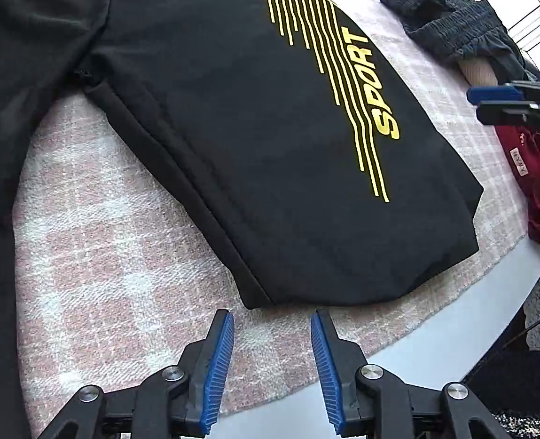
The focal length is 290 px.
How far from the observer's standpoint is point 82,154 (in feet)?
0.430

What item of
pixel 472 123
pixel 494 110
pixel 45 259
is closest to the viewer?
pixel 45 259

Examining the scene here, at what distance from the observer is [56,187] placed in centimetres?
12.2

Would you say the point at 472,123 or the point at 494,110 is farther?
the point at 472,123

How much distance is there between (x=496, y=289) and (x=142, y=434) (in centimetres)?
28.3

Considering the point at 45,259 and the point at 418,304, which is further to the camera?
the point at 418,304

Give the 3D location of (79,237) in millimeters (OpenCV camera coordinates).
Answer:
(-95, 7, 121)

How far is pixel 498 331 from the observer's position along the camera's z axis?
18.9 cm

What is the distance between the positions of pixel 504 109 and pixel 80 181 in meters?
0.268

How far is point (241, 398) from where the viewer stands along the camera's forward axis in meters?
0.126

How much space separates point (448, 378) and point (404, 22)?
0.385m

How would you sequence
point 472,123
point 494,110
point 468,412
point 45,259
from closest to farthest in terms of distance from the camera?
1. point 468,412
2. point 45,259
3. point 494,110
4. point 472,123

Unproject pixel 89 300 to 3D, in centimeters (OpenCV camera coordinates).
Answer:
(-8.7, 3.7, 11.5)

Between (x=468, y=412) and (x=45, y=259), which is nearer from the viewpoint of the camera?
(x=468, y=412)

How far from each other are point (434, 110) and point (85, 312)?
0.312m

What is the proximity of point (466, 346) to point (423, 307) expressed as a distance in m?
0.064

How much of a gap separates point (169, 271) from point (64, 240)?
59 mm

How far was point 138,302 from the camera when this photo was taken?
123 millimetres

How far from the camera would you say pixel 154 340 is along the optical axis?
120mm

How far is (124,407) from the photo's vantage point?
60mm

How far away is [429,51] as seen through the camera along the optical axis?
0.264 meters

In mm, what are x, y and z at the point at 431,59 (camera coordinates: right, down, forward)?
(188, -192, 264)

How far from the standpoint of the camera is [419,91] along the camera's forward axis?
23.3cm
